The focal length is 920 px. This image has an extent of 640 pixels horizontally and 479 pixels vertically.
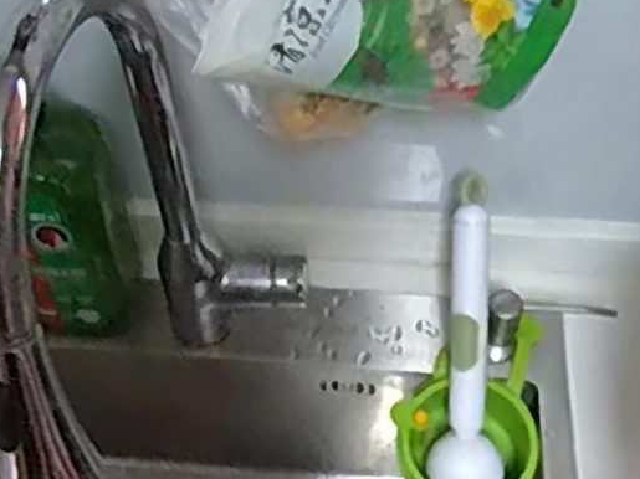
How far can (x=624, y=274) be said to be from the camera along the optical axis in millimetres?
765

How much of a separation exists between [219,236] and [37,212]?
185mm

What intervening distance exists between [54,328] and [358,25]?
397 mm

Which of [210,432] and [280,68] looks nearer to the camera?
[280,68]

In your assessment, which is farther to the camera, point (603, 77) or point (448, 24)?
point (603, 77)

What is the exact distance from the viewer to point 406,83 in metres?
0.542

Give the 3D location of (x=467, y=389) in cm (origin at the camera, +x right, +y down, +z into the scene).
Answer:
(11.3, 11.4, 70.9)

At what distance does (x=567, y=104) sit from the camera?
831 mm

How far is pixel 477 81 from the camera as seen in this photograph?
0.552 m

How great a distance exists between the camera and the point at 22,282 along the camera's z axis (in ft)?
1.383

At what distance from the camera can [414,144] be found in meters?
0.848

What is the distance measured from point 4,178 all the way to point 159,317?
39.7cm

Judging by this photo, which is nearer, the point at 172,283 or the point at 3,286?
the point at 3,286

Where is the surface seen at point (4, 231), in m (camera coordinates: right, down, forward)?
(-0.142, -0.004, 0.410)

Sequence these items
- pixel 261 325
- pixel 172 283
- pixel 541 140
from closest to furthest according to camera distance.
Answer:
pixel 172 283
pixel 261 325
pixel 541 140

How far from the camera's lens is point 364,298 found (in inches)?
31.67

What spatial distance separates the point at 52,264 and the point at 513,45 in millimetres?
373

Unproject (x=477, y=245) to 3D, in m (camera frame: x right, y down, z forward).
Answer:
(0.118, 0.004, 0.694)

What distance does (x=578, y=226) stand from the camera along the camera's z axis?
31.06 inches

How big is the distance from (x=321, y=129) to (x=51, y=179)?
197 millimetres

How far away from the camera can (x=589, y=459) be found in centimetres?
70.8

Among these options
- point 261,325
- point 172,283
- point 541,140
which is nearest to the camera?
point 172,283

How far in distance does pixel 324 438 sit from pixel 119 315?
0.241m
